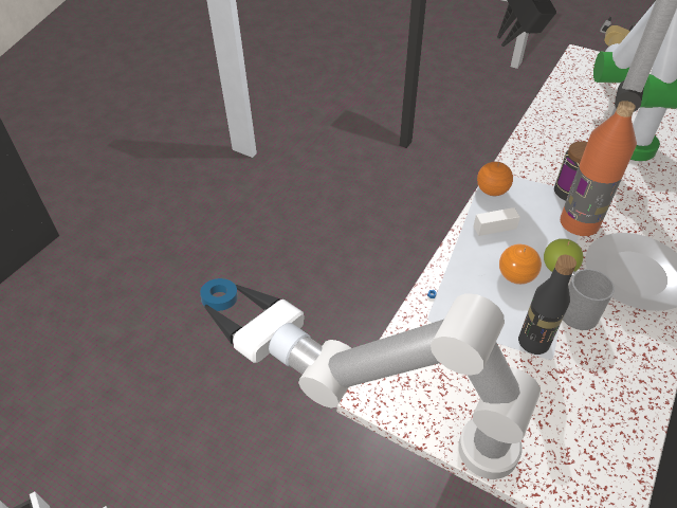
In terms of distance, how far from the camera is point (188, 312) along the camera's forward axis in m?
2.13

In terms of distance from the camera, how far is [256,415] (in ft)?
6.13

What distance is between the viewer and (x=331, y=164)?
2.67m

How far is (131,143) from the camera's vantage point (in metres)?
2.79

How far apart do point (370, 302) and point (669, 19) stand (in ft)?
4.16

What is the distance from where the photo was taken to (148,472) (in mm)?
1751

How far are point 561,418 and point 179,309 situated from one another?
4.754 ft

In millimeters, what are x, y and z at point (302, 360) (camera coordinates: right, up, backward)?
(-60, -176, -1004)

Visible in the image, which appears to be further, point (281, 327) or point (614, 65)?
point (614, 65)

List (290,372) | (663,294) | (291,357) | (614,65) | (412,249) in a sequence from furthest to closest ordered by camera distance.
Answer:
(412,249) → (290,372) → (614,65) → (663,294) → (291,357)

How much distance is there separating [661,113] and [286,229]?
4.577 ft

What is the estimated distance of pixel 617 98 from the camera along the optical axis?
1.35 m

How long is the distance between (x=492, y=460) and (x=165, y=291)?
152.2 centimetres

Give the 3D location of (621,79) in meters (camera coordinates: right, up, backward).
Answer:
(0.717, 0.441, -1.536)

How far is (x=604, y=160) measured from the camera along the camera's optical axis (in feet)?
3.92

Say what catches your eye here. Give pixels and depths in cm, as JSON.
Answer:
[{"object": "mug", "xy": [584, 307], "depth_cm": 113.1}, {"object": "block", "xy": [496, 221], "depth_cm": 132.7}, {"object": "bottle", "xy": [548, 308], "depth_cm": 104.1}]

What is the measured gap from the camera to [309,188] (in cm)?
256.7

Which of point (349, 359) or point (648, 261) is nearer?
point (349, 359)
